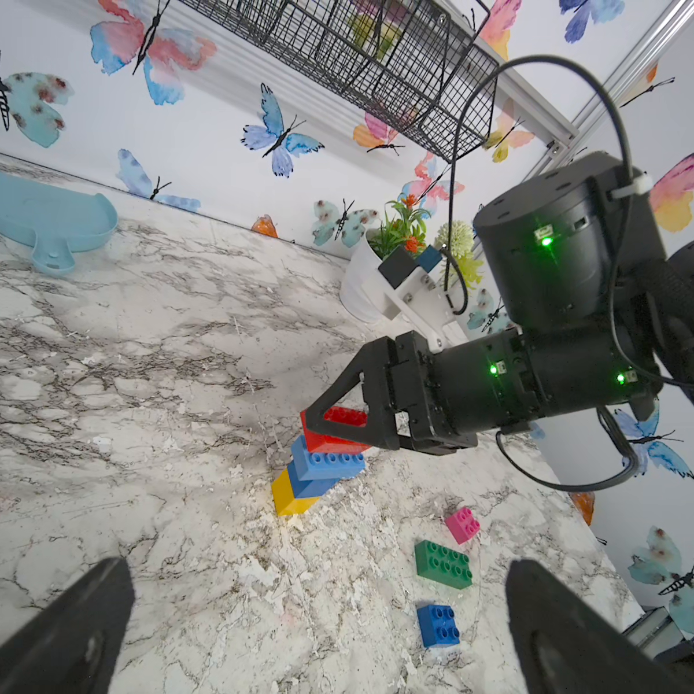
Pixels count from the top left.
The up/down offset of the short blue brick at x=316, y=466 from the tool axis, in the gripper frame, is 127 mm down.
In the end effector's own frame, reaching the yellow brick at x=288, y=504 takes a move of 24 mm left, 197 mm down and 207 mm forward.
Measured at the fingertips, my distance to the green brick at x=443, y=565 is 401 mm.
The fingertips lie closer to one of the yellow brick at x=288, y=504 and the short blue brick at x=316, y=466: the short blue brick.
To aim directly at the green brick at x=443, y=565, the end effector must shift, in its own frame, down.
